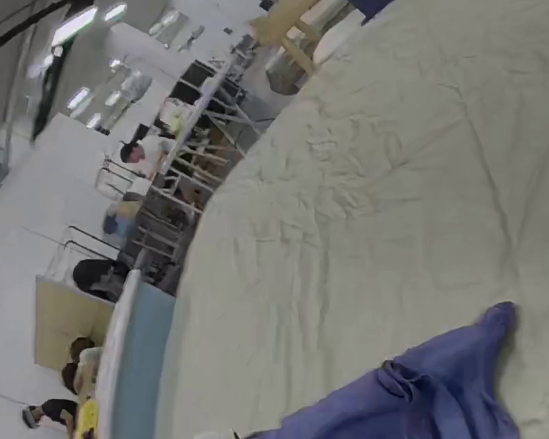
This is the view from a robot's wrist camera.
Which is further off, pixel (328, 385) or pixel (514, 386)? -> pixel (328, 385)
Of pixel (542, 90) and pixel (222, 373), which one is farther from the camera? -> pixel (222, 373)
Which is nearer to the camera, would you say: pixel (153, 178) or pixel (325, 323)? -> pixel (325, 323)
distance camera pixel (232, 201)
Use mm. -> 1141 mm
